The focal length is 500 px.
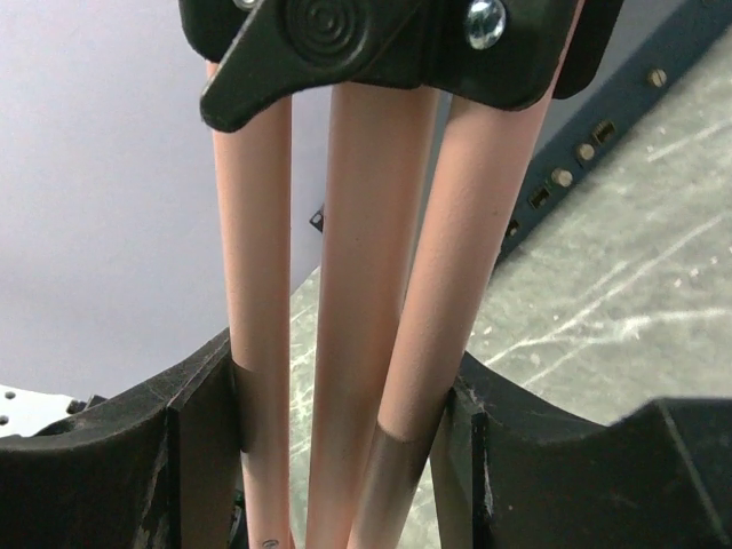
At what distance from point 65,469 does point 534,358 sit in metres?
0.275

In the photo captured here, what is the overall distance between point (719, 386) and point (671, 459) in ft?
0.721

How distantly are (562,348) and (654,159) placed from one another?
0.473 feet

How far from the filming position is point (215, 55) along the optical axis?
0.256ft

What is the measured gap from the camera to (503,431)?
0.070m

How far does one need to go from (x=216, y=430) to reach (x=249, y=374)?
1.4 cm

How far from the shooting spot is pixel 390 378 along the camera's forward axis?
0.334 feet

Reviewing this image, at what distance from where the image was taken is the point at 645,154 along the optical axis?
33.0 centimetres

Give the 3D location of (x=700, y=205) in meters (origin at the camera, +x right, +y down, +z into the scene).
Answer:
(0.186, -0.038, 0.275)

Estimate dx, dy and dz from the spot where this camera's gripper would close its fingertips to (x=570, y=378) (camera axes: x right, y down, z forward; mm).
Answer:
(117, 38, 118)

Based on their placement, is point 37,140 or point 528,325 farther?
point 37,140

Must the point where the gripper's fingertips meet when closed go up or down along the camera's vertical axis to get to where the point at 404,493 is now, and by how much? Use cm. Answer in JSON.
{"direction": "down", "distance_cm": 3.2}

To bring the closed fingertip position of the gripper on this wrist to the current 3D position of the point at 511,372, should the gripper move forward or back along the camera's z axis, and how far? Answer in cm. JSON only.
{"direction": "forward", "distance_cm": 14.9}

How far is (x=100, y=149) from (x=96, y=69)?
0.082 metres

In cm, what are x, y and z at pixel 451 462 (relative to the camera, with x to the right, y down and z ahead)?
(1.8, 4.0, 10.5)

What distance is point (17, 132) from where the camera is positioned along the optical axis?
51.1cm

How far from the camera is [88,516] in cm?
5.8

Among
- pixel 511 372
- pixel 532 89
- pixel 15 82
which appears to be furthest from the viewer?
pixel 15 82

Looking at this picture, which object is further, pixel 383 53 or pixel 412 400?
pixel 412 400

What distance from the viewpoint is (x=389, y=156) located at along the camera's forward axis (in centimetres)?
8.5

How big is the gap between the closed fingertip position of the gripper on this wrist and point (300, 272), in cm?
49.3

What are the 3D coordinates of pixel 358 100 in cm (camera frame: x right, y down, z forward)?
(-0.1, -2.9, 8.1)

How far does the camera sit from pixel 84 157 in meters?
0.536

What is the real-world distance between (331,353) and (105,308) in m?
0.580

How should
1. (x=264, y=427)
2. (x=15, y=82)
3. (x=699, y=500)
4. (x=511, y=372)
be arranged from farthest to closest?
(x=15, y=82) > (x=511, y=372) > (x=264, y=427) > (x=699, y=500)

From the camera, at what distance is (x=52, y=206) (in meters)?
0.543

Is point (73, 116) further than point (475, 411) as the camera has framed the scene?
Yes
